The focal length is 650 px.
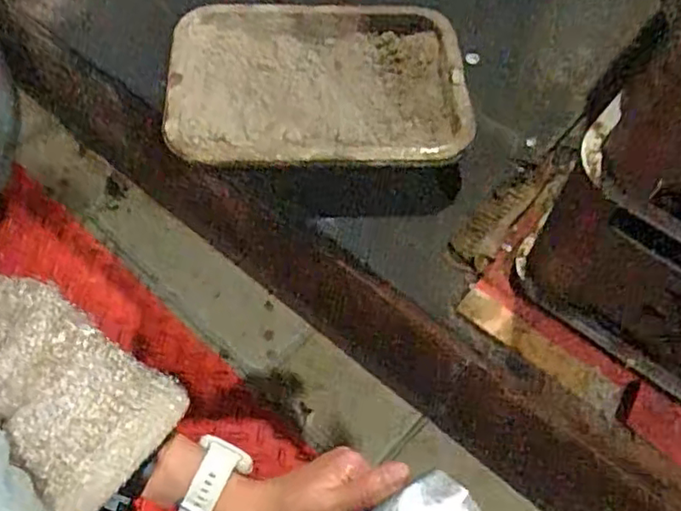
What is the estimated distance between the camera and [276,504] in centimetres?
39.9

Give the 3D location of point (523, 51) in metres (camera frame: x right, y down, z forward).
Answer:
(0.179, -0.200, 0.653)

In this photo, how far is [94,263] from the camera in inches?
28.72

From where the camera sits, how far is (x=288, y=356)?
681mm

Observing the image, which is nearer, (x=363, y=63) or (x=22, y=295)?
(x=22, y=295)

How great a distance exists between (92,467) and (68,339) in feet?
0.27

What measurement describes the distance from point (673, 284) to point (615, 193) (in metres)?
0.07

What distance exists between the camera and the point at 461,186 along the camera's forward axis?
1.813 ft

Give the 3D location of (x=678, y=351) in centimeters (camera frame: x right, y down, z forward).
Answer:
(23.0, 6.5, 45.0)

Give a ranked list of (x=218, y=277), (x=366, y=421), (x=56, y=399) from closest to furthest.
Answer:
(x=56, y=399) < (x=366, y=421) < (x=218, y=277)

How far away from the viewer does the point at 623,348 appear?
0.48 m

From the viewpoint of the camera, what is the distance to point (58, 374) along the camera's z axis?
1.265 feet

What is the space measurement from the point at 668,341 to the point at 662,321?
0.65 inches

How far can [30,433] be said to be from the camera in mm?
371

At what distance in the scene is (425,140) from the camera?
569 mm

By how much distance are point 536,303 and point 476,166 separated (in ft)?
0.41

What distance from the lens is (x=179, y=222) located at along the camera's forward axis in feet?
2.52

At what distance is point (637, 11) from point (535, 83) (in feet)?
0.38

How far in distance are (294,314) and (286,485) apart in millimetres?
309

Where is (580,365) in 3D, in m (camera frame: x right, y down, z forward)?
(0.178, 0.082, 0.488)

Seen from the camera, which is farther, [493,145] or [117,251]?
[117,251]

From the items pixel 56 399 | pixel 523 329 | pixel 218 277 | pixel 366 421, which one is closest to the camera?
pixel 56 399

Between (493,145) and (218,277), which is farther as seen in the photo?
(218,277)
